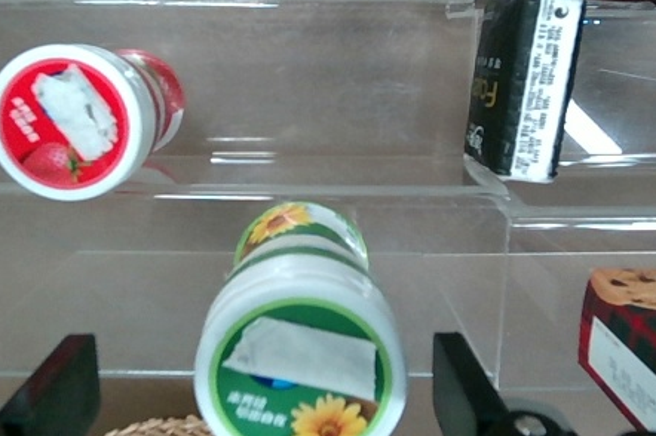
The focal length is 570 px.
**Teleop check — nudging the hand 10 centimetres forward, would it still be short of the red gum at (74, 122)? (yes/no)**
no

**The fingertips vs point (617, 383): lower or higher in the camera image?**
higher

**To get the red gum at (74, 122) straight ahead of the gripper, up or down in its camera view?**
up

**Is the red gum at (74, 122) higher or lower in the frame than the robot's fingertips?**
higher

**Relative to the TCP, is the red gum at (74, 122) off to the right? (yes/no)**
no

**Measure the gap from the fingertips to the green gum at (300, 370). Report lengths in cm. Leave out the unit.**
1.6

